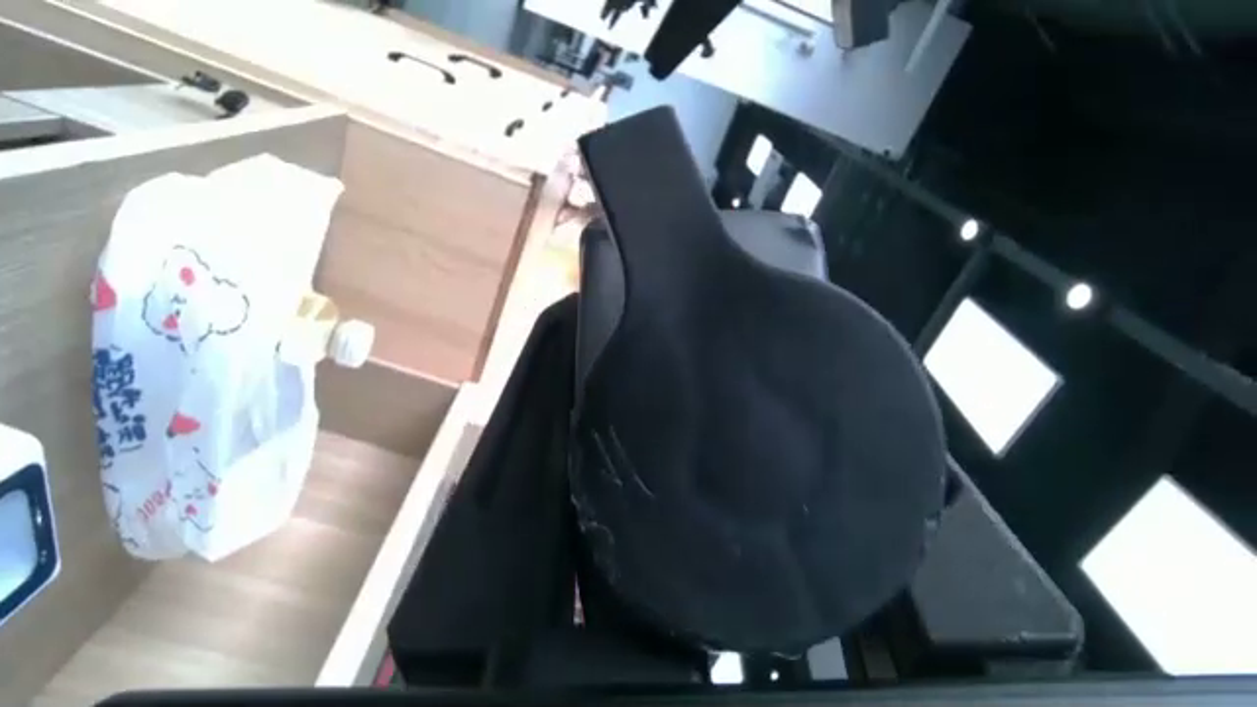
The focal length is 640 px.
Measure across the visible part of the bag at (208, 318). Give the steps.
Actual size ≈ 31.9 cm
Edge pixels: (183, 555), (225, 168)
Apparent size = sqrt((225 - 183)^2 + (555 - 168)^2) = 389 px
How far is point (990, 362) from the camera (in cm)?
335.7
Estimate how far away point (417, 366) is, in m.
0.946
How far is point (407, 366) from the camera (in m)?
0.945
